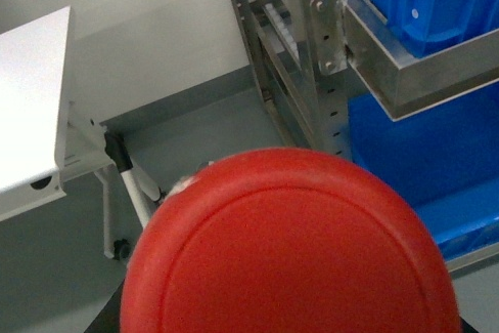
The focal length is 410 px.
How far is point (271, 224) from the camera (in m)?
0.071
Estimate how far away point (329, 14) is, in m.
0.518
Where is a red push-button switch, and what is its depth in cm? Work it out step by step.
Location: (287, 256)
Endpoints: (137, 245), (436, 245)
Apparent size = 436 − 137 = 299 px
True size ≈ 5.3 cm
Depth = focal length × true size ÷ apparent size = 410 × 5.3 ÷ 299 = 7.3 cm
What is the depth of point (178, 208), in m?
0.074
